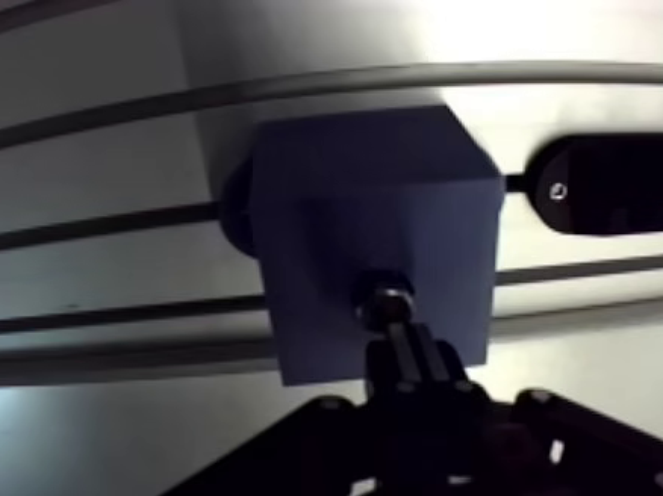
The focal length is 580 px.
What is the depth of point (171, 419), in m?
0.30
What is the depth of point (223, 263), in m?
0.26
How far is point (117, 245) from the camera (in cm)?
25.3
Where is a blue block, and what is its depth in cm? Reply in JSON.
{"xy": [380, 189], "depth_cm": 16.3}
